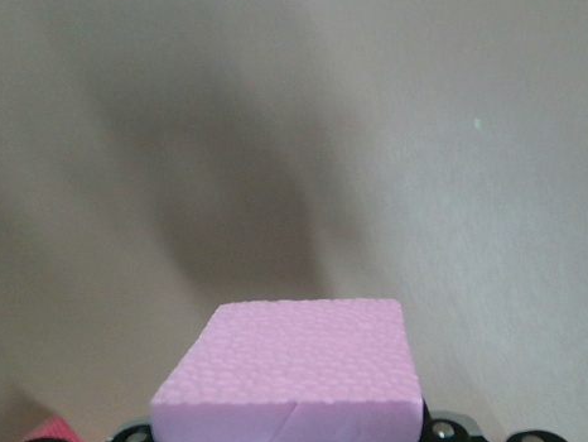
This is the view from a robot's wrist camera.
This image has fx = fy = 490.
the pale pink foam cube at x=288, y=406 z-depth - 0.10 meters
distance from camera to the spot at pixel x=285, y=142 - 0.25 meters
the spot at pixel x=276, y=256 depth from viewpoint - 0.26 meters
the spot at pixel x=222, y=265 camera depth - 0.27 meters
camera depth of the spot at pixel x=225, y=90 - 0.25 meters
